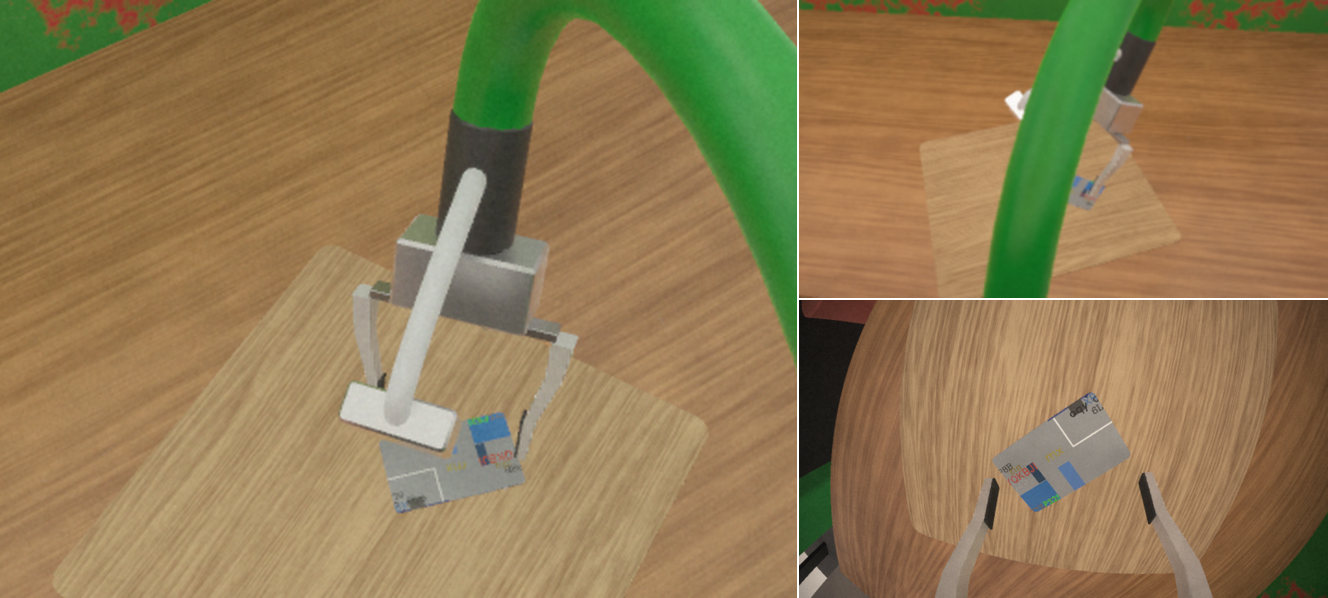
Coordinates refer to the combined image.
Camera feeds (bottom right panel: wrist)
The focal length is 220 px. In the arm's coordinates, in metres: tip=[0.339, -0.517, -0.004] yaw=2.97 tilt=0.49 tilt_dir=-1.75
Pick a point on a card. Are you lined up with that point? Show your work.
Card: pixel (1062, 453)
Where the gripper would land: (1068, 468)
Offset right in the image ≈ -0.003 m
Offset up in the image ≈ 0.011 m
Image right, in the arm's axes = (cos(yaw), sin(yaw)) = (cos(2.97), sin(2.97)) = (-0.985, 0.171)
Image up, in the arm's axes = (-sin(yaw), cos(yaw)) = (-0.171, -0.985)
Move = offset right × image right + offset up × image up = -0.003 × (-0.985, 0.171) + 0.011 × (-0.171, -0.985) = (0.001, -0.011) m
Goal = tip + move = (0.339, -0.517) + (0.001, -0.011) = (0.340, -0.528) m
Distance to move = √(0.001² + (-0.011)²) = 0.011 m
Lined up (within 0.02 m)? 0.011 < 0.02, so yes
